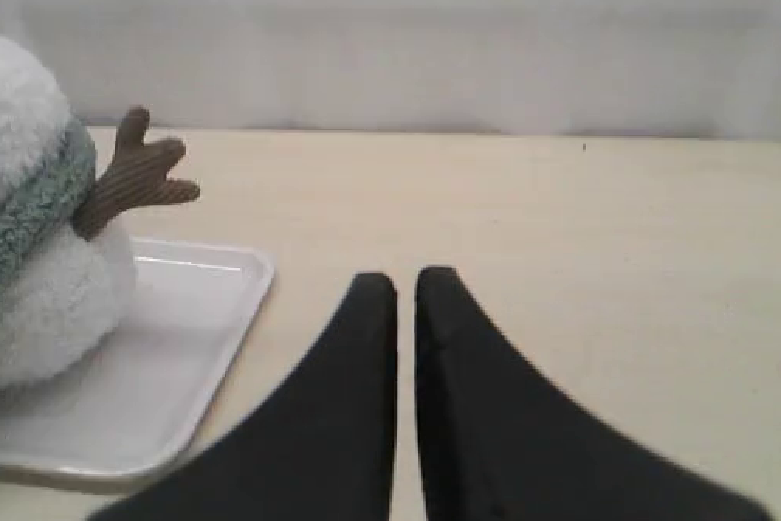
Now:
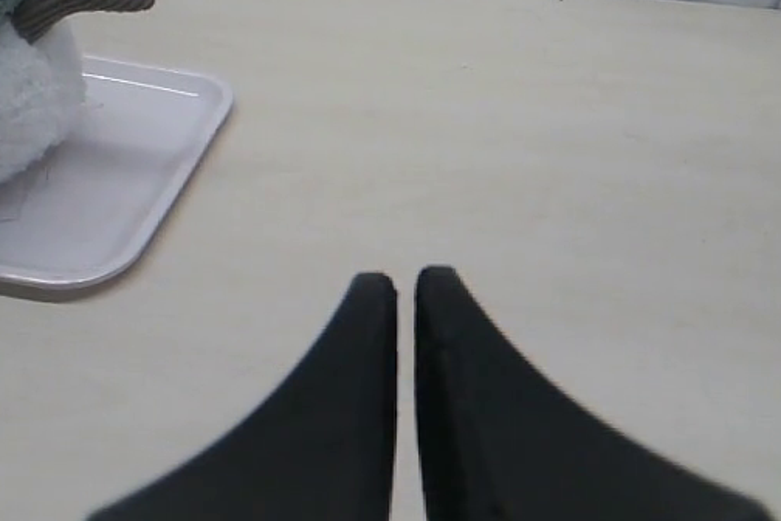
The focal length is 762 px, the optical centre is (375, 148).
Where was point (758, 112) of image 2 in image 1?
out of view
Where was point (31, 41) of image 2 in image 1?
[88, 239]
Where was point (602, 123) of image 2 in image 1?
[635, 270]
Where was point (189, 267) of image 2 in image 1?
hidden
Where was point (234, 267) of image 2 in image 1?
hidden
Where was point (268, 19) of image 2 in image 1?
[305, 188]
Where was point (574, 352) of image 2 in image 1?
out of view
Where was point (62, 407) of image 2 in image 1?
out of view
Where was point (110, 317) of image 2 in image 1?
hidden
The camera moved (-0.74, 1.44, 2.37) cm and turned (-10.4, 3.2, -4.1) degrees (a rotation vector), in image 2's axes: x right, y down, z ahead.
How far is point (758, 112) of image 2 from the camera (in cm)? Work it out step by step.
Match in image 1: out of view, so can't triangulate
Estimated depth ≈ 54.2 cm
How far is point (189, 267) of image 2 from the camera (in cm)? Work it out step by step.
Match in image 1: hidden, so can't triangulate
Estimated depth ≈ 37.0 cm
